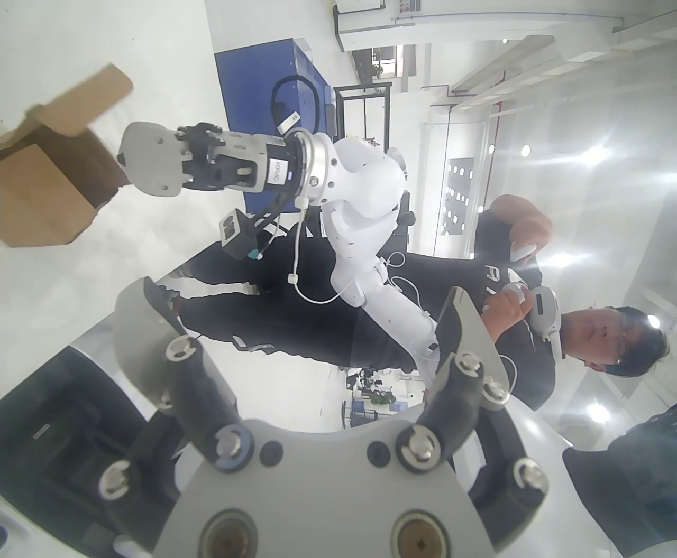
[request] What's the z-distance of the point at (x=515, y=122) from the camera? No need to be exact.
[reply] 5.5m.
[request] What's the depth to the point at (x=329, y=417)? No need to be exact.
[reply] 5.1m.
[request] quick q: the point at (x=183, y=223) farther from cam than the point at (x=250, y=379)?
[reply] No.
[request] Check whether the point at (x=458, y=39) lies at a greater depth than the point at (x=466, y=381).
[reply] Yes.
[request] Tell me the distance from the viewpoint to the point at (x=244, y=83). No need to be exact.
[reply] 0.6m.
